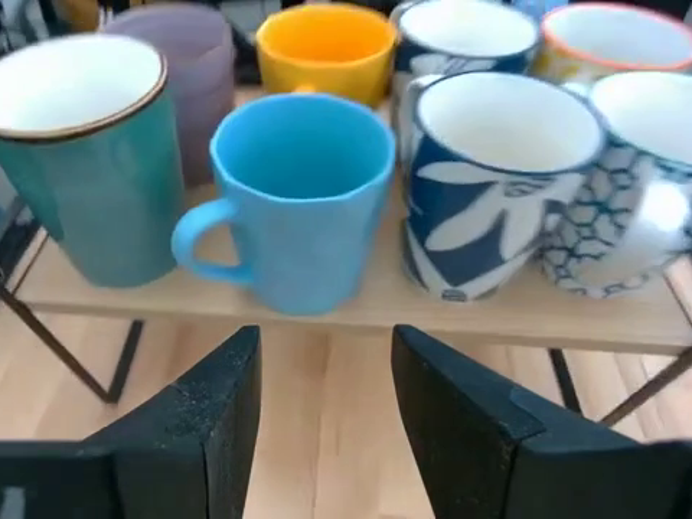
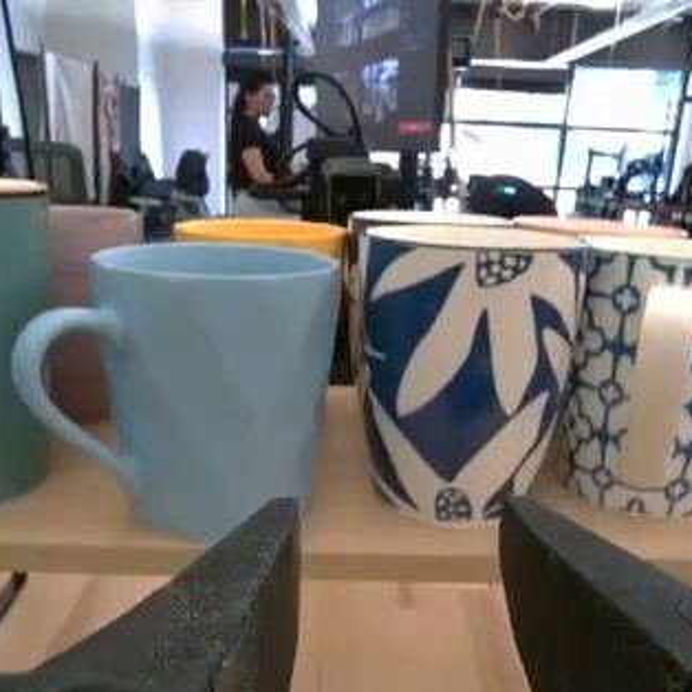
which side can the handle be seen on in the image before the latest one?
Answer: Left.
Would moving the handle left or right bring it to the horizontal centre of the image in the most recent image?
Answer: Left.
